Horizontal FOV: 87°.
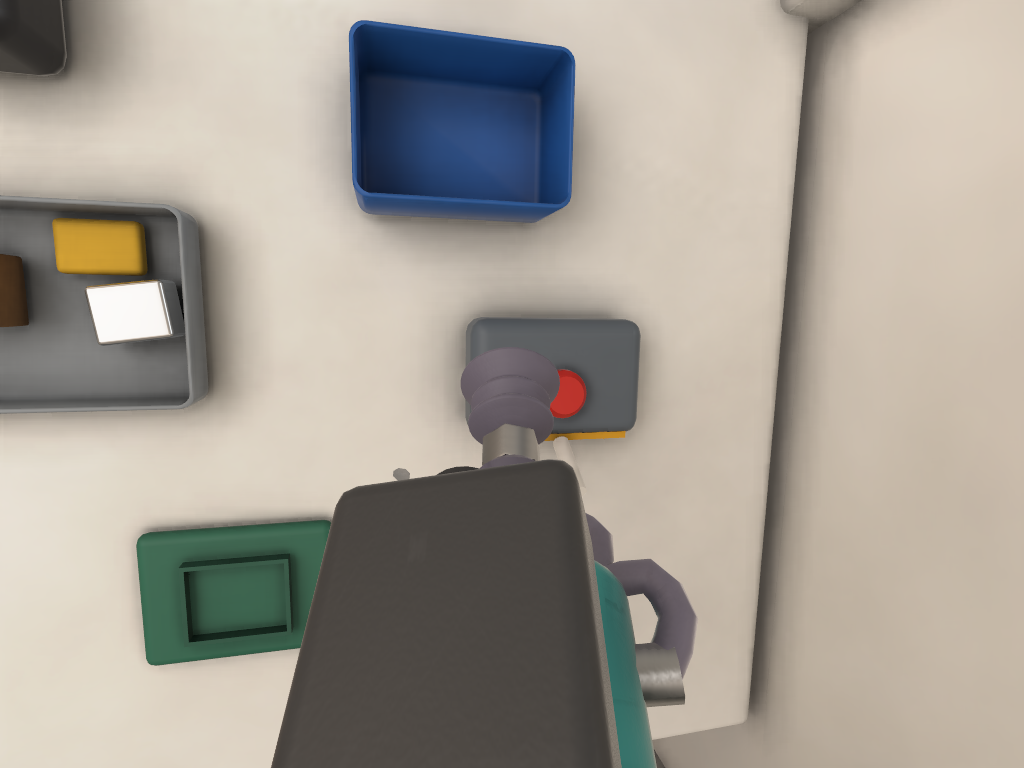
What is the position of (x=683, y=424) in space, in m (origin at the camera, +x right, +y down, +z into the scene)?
(0.153, 0.036, 0.481)

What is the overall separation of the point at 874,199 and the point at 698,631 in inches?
16.01

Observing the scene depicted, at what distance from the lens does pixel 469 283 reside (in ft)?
1.377

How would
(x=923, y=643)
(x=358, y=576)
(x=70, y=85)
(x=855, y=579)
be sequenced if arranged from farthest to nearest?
1. (x=855, y=579)
2. (x=923, y=643)
3. (x=70, y=85)
4. (x=358, y=576)

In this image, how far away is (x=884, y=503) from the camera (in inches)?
16.34

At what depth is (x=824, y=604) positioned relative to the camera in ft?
1.554

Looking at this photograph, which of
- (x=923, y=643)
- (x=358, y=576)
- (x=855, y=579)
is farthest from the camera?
(x=855, y=579)

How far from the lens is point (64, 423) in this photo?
370 millimetres

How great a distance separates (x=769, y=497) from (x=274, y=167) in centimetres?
52.6

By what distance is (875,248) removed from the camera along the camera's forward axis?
419 mm

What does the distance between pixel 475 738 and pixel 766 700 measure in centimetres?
63.7

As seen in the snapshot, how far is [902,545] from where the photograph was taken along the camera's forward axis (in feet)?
1.316

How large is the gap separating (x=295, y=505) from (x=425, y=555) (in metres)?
0.393

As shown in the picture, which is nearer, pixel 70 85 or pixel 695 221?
pixel 70 85

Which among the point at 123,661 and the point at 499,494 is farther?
the point at 123,661

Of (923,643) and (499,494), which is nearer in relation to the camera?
(499,494)

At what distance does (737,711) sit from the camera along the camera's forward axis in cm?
54.2

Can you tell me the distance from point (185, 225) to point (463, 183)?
18.9 centimetres

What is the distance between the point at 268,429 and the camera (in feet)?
1.315

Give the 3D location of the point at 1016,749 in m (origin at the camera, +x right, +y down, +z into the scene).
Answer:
(0.309, 0.224, 0.330)

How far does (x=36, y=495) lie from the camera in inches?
14.65

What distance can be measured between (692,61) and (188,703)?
64.4 cm

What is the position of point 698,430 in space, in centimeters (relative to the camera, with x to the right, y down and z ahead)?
(16.8, 4.2, 48.6)
